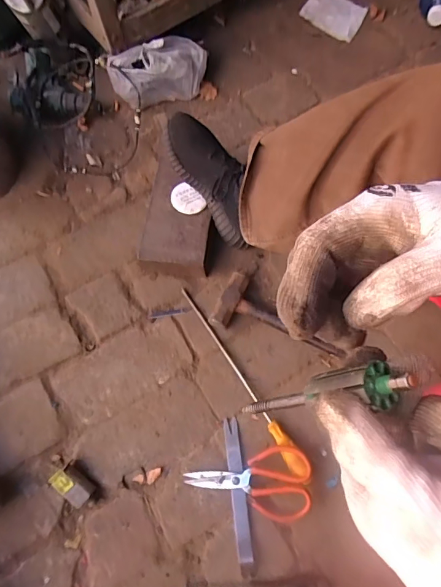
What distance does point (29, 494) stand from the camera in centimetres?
68.5

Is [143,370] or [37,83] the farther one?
[37,83]

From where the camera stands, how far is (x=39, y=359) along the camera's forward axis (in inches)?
29.68

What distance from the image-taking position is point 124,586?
641 mm

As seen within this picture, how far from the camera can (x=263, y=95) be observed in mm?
926

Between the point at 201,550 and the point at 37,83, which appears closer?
the point at 201,550

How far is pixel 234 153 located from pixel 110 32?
0.307 metres

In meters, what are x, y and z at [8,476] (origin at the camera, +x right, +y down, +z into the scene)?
(-0.328, 0.287, 0.694)

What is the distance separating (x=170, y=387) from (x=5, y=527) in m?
0.318

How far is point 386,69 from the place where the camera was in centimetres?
101.5

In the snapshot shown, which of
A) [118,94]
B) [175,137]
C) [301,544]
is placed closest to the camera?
[301,544]

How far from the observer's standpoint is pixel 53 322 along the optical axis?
775 mm

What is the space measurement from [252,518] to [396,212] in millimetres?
594

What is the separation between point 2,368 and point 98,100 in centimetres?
55.8

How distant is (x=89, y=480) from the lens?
2.234 feet

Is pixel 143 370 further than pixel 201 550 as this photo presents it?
Yes

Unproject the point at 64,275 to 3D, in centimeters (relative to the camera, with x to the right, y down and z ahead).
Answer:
(-28.1, -3.3, 79.8)

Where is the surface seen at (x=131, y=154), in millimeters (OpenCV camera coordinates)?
(-178, -284, 881)

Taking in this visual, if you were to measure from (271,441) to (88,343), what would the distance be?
0.356 meters

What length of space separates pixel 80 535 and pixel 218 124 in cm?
79.9

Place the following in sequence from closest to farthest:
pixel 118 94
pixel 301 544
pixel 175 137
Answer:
pixel 301 544 < pixel 175 137 < pixel 118 94

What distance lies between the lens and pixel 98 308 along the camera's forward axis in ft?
2.525

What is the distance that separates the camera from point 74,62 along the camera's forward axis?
891 mm
